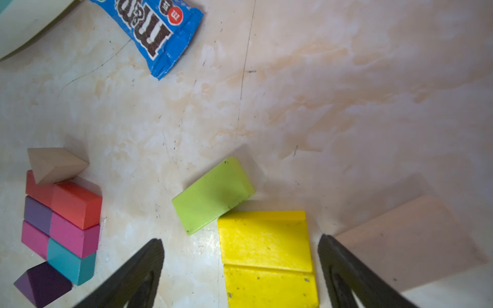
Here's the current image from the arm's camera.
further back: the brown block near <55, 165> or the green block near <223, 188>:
the brown block
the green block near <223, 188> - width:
3.0 centimeters
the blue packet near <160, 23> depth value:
14.2 centimeters
